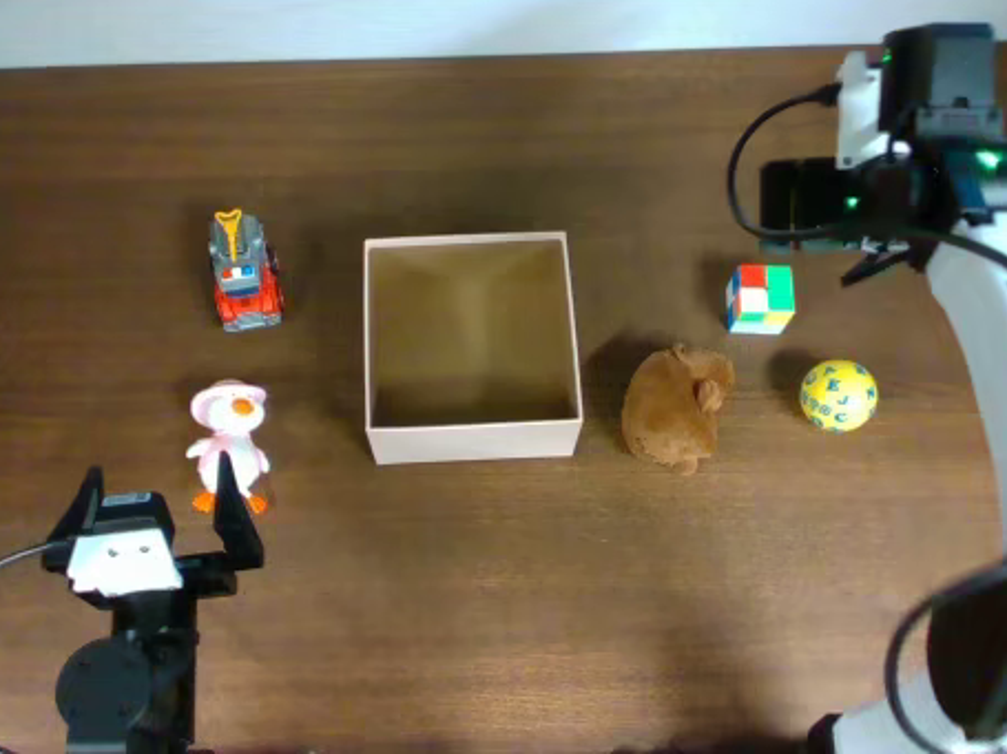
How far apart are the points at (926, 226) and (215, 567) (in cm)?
49.8
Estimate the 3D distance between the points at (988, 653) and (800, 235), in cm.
34.0
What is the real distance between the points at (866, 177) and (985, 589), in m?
0.304
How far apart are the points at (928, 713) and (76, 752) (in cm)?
48.3
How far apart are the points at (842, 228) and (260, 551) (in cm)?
48.1
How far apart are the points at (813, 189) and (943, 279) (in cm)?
19.0
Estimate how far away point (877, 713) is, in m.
0.639
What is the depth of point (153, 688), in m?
0.598
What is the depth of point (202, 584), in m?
0.721
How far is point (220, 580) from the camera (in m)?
0.717
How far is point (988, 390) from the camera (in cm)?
50.6
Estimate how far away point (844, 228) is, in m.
0.709
